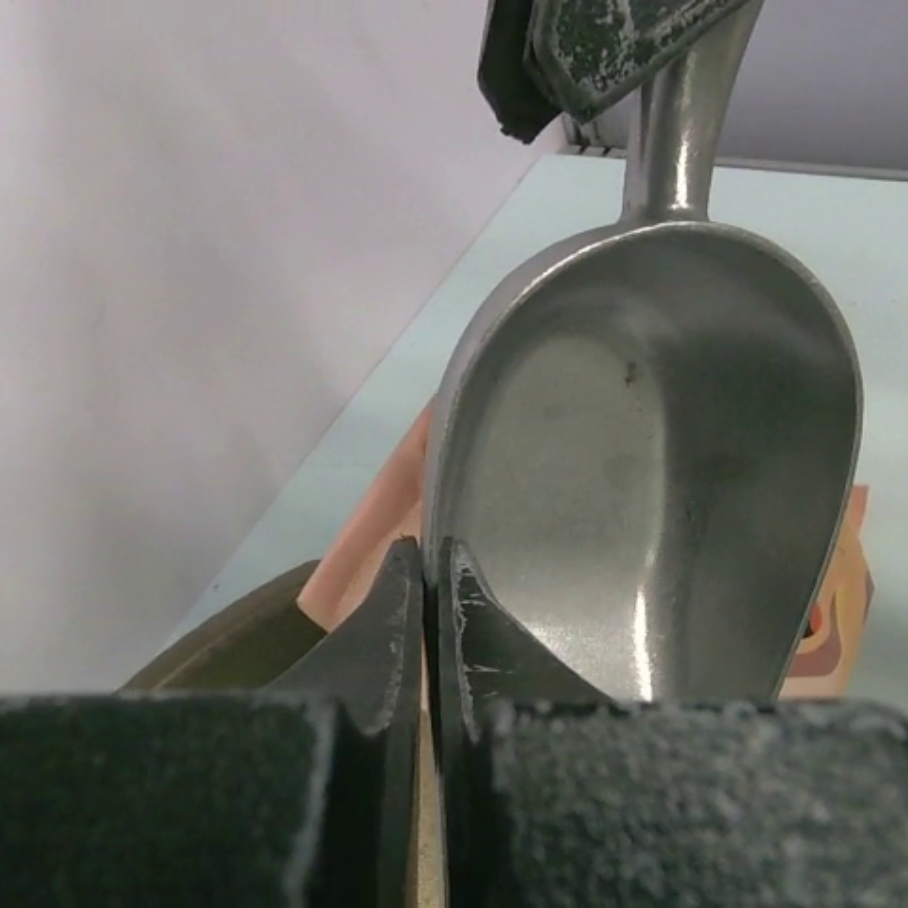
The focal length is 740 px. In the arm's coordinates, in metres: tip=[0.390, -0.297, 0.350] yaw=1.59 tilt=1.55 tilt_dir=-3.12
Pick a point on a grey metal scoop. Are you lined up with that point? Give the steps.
Grey metal scoop: at (647, 415)
Spot straight below the gripper: (671, 853)
Error right in the image ≈ 0.046 m (as if seen from straight overhead; perspective puts the point's pixel left of the landing spot)
Error up in the image ≈ 0.031 m
Image right, in the arm's axes = (cos(yaw), sin(yaw)) = (cos(1.59), sin(1.59)) = (-0.019, 1.000)
Image up, in the arm's axes = (-sin(yaw), cos(yaw)) = (-1.000, -0.019)
Move = error right * image right + error up * image up = 0.046 * (-0.019, 1.000) + 0.031 * (-1.000, -0.019) = (-0.032, 0.045) m
Goal = tip + move = (0.390, -0.297) + (-0.032, 0.045) = (0.358, -0.252) m
Distance to move = sqrt((-0.032)^2 + 0.045^2) = 0.055 m
Lined up (within 0.02 m)? 0.055 >= 0.02, so no
